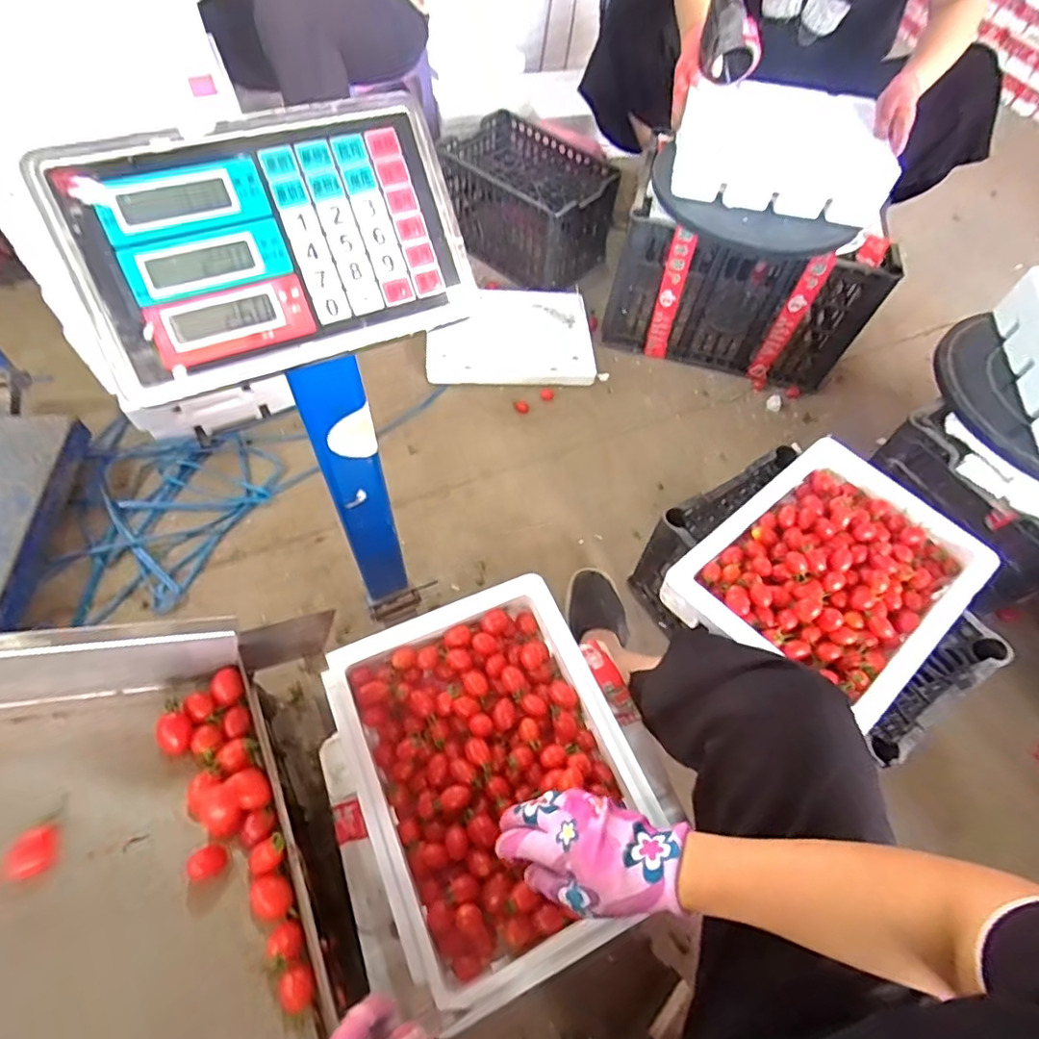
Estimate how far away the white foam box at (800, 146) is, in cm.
100.1
